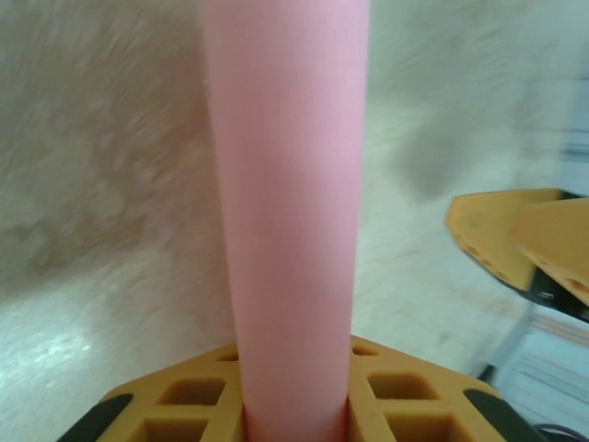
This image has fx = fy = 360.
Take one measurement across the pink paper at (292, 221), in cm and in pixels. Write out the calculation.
Real size ≈ 1.8 cm
Opposite edges: (224, 221), (356, 221)
Apparent size = 356 − 224 = 132 px
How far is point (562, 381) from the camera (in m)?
0.630
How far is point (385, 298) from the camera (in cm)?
24.0
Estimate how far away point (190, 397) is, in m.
0.072
